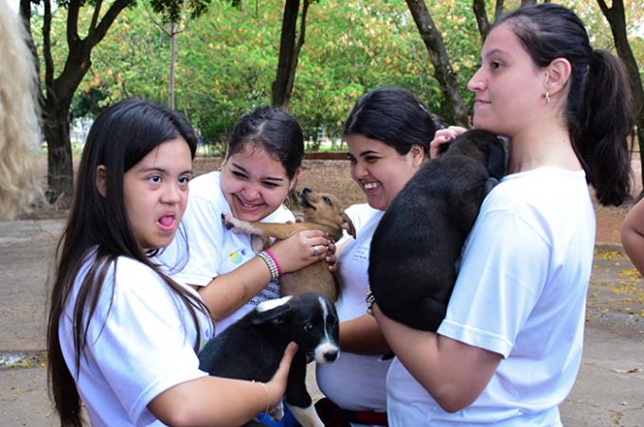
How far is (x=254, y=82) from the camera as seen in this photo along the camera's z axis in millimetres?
27828

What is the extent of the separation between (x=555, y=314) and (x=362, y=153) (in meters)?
1.19

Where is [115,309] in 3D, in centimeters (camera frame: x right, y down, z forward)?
(-53, 25, 193)

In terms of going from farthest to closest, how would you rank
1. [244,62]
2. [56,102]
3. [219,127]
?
1. [219,127]
2. [244,62]
3. [56,102]

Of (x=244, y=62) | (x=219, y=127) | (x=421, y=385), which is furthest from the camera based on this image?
(x=219, y=127)

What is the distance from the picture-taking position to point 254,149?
125 inches

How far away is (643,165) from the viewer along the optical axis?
45.7ft

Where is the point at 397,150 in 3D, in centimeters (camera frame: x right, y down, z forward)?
(30, -25, 300)

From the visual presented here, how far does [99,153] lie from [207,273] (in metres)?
0.89

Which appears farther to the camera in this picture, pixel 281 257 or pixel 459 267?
pixel 281 257

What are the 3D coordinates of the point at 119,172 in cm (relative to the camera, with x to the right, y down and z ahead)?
(-58, -12, 215)

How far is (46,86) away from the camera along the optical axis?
17359mm

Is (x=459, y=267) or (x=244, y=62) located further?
(x=244, y=62)

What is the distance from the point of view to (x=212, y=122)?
31.1 meters

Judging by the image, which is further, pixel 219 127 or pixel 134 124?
pixel 219 127

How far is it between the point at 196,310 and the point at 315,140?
33.3 m

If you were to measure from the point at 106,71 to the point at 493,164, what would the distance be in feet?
97.4

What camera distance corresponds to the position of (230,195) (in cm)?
324

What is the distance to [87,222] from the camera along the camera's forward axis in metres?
2.17

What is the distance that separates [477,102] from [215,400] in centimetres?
116

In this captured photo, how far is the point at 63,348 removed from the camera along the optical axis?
209 centimetres

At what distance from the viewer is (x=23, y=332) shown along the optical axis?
7.25 meters

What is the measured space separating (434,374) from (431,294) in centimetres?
23
